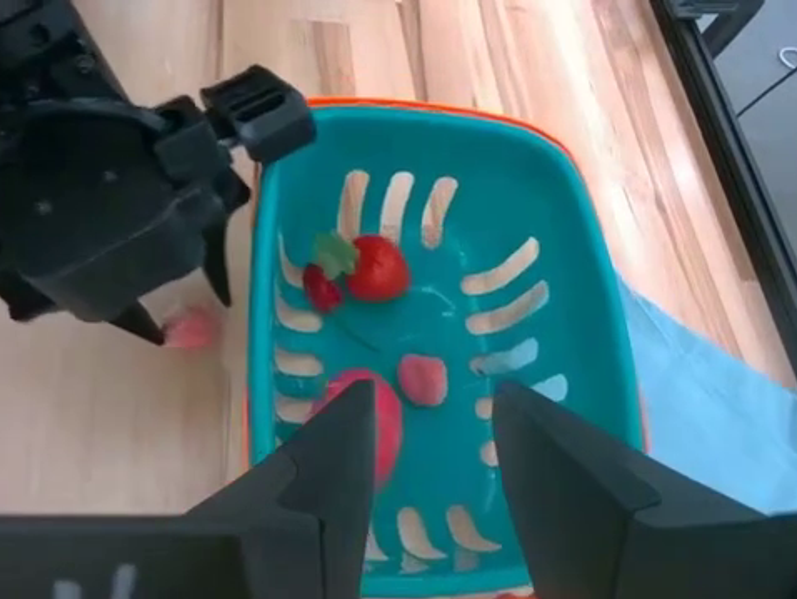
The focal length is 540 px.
How far across, left or right, is the red strawberry at (319, 286) from the jaws? Left by 5.1 centimeters
How far across, left or right, is the basket at (379, 159) from the jaws? Left by 1.7 centimeters
Looking down the gripper's axis, how far ahead of the tips is the red strawberry at (319, 286)? 19.2 centimeters
What forward advance puts the fingertips level with the basket at (379, 159)? 19.1 centimeters
